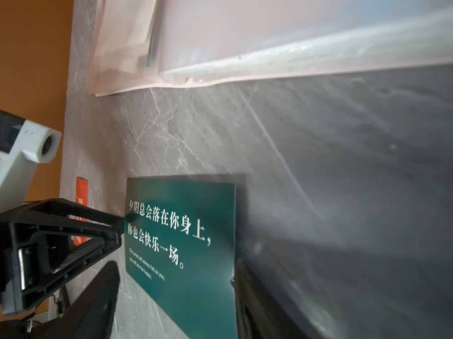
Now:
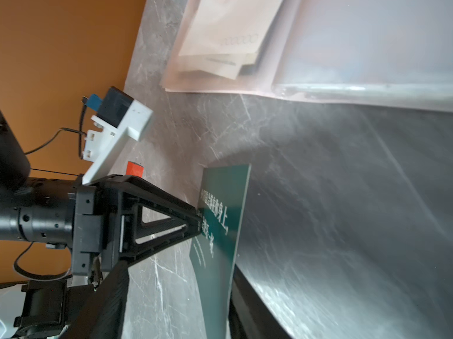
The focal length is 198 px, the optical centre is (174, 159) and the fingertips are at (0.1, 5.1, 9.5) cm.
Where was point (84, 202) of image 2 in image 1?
out of view
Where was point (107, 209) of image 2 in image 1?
[2, 246]
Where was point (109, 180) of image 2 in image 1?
[11, 211]
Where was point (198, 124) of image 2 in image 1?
[123, 126]
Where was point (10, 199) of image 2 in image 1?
out of view
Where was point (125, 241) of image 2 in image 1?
[30, 275]
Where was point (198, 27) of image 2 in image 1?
[106, 23]
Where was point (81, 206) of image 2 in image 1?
out of view
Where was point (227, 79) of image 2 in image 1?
[131, 74]
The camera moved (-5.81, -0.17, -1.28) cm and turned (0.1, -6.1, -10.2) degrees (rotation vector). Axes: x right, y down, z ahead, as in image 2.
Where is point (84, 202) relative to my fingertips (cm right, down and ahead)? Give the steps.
Same point in image 1: out of view, so can't triangulate
Depth ≈ 14.7 cm
Right of the camera ≈ -6.7 cm
Down from the camera ≈ 3.0 cm
Offset = (right, down, depth) - fingertips = (-6.7, 3.0, 14.7) - (0.1, 5.1, 9.5) = (-6.8, -2.1, 5.2) cm
Would the fingertips close on that exact spot? no
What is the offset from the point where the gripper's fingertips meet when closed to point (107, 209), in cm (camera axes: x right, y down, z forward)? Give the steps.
Same point in image 1: (2, 246)
Lens distortion: small
Corrected for the turn = (2, 246) rotated by (-0.1, 6.1, 10.2) degrees = (25, 212)
Disparity in x = 25 - 107 = -82 px
Pixels from centre = 25 - 174 = -149 px
Depth = (focal length × move right - pixels from centre × move ahead) / disparity = (198 × (-5.81) - (-149) × (-1.28)) / (-82) = (-1150.38 - 190.72) / (-82) = -1341.1 / (-82) = 16.4 cm
Right of the camera ≈ -5.5 cm
Down from the camera ≈ 3.9 cm
Offset = (right, down, depth) - fingertips = (-5.5, 3.9, 16.4) - (0.1, 5.1, 9.5) = (-5.6, -1.2, 6.9) cm
Would the fingertips close on that exact spot? no
